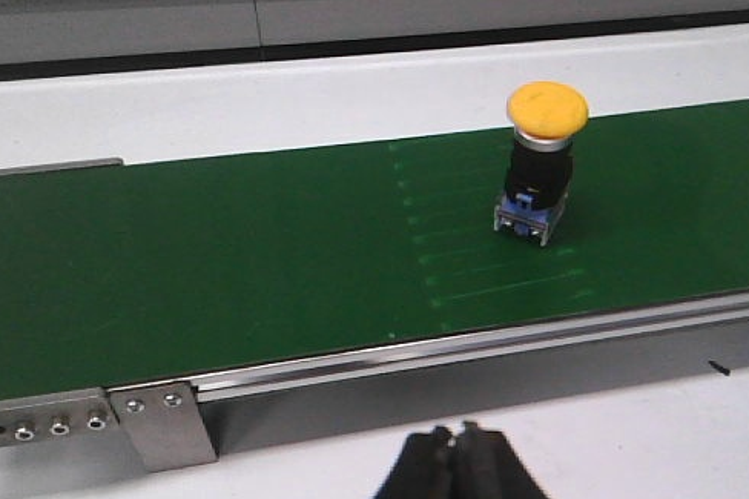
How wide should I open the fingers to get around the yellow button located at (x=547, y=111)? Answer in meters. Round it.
0.03 m
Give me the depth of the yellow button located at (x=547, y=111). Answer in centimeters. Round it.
33 cm
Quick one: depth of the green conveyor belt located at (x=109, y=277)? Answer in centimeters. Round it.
37 cm
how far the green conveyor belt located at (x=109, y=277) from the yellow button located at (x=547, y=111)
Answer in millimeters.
221 mm
